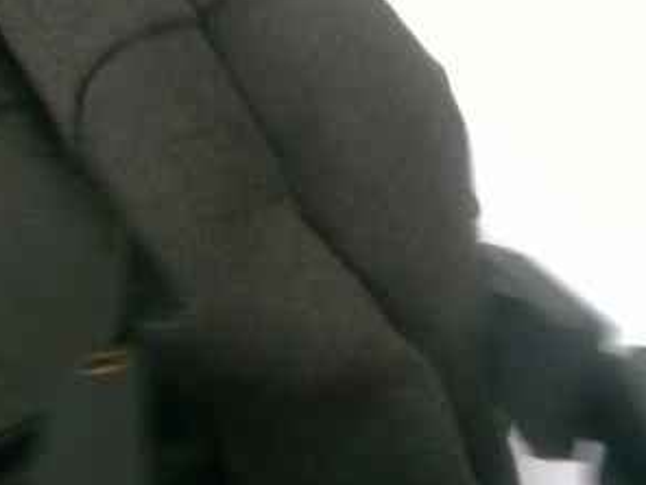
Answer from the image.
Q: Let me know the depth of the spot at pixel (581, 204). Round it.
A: 16 centimeters
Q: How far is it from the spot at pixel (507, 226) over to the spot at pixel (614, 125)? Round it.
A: 6 centimeters
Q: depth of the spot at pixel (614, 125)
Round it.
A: 17 centimeters
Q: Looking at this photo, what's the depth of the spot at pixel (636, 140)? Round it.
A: 16 centimeters
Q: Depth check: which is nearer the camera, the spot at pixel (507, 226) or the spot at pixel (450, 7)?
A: the spot at pixel (507, 226)
